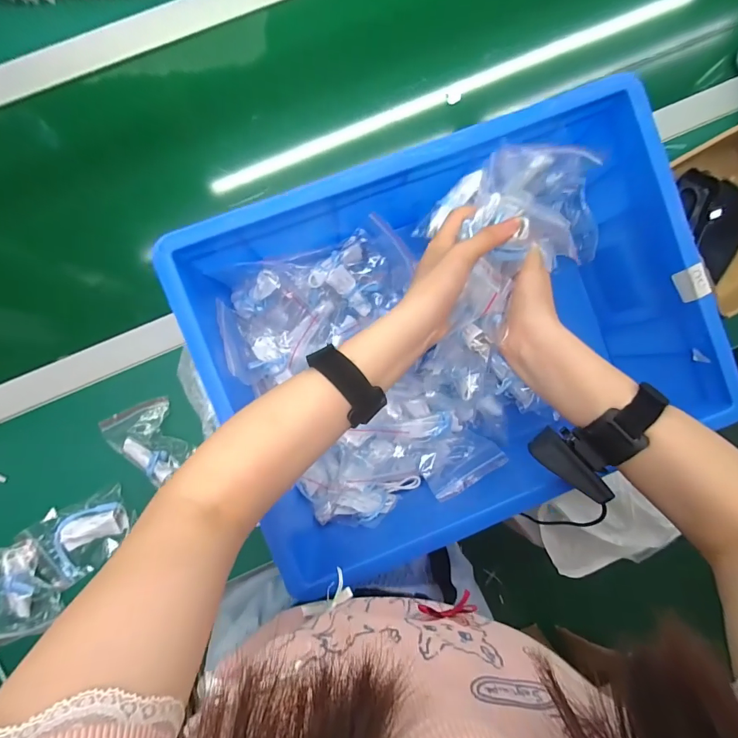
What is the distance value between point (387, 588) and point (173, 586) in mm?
251

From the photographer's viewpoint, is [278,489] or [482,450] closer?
[278,489]

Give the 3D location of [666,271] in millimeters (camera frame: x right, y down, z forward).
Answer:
(297, -96, 393)

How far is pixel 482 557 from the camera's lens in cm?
131.9

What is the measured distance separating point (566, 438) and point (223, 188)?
2.930 feet

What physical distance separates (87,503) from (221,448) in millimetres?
378

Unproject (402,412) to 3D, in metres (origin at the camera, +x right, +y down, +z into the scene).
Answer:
(0.042, 0.054, 0.489)

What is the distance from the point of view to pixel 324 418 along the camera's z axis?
28.4cm

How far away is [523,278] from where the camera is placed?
1.068 feet

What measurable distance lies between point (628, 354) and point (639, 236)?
15.3cm

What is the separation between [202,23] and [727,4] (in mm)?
1189

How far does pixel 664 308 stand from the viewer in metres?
0.41

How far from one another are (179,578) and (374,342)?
18.8cm

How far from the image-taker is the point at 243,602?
1.518ft

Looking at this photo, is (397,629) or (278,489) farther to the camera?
(278,489)

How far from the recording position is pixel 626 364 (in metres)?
0.51

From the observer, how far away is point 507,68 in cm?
93.3

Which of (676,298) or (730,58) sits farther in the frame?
(730,58)

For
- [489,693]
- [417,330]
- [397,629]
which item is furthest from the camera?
[417,330]

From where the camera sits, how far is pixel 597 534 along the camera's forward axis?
0.86 metres

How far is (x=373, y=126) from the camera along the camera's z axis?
3.109 ft

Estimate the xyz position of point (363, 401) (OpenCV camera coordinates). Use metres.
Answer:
(-0.004, 0.025, 0.304)

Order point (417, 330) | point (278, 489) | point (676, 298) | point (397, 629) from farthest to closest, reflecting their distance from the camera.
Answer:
point (676, 298)
point (417, 330)
point (278, 489)
point (397, 629)
